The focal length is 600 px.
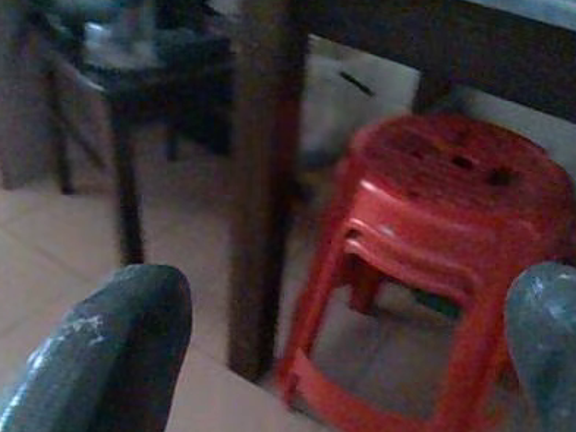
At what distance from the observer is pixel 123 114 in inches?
36.29

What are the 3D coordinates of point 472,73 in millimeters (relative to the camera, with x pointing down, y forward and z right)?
(-126, 538, 165)

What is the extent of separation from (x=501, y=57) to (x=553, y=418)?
48.6 centimetres

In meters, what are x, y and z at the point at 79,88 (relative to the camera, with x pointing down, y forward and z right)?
(-0.191, 0.936, -0.313)

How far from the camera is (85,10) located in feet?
2.97

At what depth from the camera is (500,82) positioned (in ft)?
1.73

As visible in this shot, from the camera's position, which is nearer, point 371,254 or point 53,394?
point 53,394

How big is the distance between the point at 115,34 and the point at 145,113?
0.12 metres

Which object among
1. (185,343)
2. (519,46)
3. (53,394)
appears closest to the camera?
(53,394)

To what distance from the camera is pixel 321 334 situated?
105.1 cm

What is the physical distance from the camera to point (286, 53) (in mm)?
639

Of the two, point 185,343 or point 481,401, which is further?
point 481,401

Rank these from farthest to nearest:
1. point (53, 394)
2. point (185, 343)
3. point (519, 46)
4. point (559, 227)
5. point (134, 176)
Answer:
point (134, 176), point (559, 227), point (519, 46), point (185, 343), point (53, 394)

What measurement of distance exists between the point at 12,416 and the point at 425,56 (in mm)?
546

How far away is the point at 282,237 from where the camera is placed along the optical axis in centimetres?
82.4

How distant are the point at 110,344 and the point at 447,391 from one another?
2.473ft

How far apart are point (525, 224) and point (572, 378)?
607 mm

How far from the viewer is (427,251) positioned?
66.1cm

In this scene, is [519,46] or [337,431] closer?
[519,46]

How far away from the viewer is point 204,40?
1009mm

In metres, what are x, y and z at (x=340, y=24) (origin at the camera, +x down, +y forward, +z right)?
(-0.184, 0.593, 0.052)

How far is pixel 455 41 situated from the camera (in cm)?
52.9

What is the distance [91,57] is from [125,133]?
0.396ft
